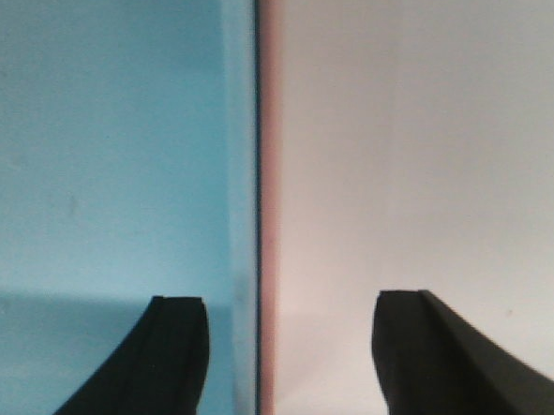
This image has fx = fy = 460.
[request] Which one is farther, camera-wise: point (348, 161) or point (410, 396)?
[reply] Point (348, 161).
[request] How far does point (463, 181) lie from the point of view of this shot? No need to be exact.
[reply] 20 cm.
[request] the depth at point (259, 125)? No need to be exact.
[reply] 19 cm.
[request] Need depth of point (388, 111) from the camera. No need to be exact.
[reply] 19 cm.
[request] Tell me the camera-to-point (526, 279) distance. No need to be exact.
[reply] 21 cm.
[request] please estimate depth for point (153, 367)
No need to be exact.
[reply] 9 cm.
